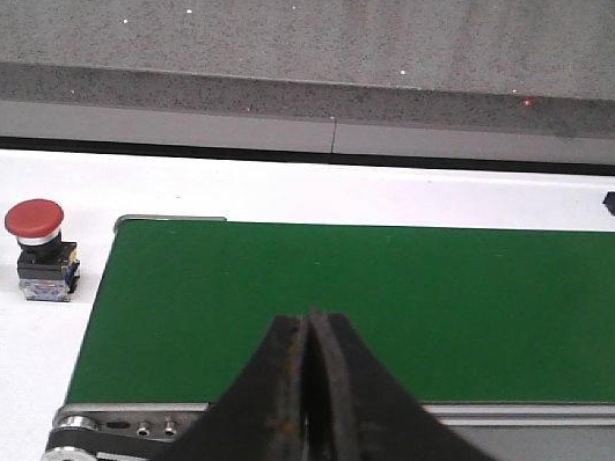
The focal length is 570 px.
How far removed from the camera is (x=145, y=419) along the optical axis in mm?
303

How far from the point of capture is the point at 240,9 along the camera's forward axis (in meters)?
0.668

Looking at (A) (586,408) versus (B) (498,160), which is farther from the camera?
(B) (498,160)

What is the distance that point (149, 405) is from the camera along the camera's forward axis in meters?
0.303

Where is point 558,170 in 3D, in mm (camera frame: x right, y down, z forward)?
(279, -66, 635)

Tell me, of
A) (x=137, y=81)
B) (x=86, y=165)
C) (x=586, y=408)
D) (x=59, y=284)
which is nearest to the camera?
(x=586, y=408)

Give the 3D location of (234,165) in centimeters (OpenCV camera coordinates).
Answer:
(-7.7, -6.9, 59.5)

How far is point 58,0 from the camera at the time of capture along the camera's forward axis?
64.0 cm

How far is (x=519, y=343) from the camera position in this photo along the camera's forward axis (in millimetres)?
357

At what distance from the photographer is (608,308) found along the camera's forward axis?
0.385m

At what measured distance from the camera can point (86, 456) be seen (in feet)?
0.936

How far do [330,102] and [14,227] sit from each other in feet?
1.005

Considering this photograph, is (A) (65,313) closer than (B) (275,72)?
Yes

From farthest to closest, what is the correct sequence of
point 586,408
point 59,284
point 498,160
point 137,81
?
1. point 498,160
2. point 137,81
3. point 59,284
4. point 586,408

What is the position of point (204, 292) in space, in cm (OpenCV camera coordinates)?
(-6.7, 4.0, 36.8)

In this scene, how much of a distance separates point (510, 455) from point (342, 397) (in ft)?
1.107

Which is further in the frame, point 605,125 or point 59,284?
point 605,125

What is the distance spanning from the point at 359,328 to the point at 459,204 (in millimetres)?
266

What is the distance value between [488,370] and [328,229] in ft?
0.491

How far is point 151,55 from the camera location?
55.5 cm

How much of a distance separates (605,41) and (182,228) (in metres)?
0.567

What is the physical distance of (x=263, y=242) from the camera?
408mm

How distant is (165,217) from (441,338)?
21.4 centimetres
